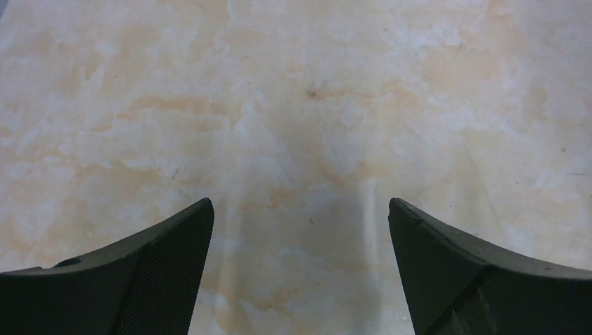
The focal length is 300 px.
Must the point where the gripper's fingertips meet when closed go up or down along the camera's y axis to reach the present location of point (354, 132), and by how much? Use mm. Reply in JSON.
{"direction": "up", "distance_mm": 42}

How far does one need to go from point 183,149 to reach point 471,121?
184 millimetres

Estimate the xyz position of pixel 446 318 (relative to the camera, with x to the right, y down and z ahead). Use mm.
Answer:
(44, 45, 90)

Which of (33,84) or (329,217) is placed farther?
(33,84)

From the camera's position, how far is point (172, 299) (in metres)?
0.10

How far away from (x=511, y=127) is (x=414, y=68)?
71 mm

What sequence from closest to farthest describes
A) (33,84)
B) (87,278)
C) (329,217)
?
(87,278), (329,217), (33,84)

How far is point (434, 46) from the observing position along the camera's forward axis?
207mm

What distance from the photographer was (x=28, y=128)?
199mm

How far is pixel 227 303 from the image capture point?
0.542ft

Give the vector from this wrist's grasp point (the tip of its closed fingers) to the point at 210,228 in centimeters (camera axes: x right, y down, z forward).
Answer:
(-4.3, 1.0, -0.5)

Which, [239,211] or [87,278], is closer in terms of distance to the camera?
[87,278]

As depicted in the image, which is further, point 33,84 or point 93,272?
point 33,84

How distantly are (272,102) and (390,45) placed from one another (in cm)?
9.1

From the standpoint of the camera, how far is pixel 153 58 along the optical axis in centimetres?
21.0

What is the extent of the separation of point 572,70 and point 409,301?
0.645 feet

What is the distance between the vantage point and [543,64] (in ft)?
0.66

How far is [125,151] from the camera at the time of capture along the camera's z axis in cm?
19.2

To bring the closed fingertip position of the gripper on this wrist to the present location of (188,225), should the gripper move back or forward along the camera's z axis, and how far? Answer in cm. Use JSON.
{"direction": "back", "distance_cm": 3.2}

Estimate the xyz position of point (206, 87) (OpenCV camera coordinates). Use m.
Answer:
(-0.064, -0.054, 0.203)

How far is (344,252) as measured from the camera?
0.17 meters

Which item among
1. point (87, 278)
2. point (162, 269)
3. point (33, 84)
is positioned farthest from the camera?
point (33, 84)

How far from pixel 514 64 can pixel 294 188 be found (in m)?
0.17

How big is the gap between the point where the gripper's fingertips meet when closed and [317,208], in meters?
0.03

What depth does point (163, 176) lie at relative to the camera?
18.7 cm

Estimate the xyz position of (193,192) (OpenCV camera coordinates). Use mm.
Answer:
(-66, 15, 183)

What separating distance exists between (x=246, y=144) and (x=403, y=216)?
0.350ft
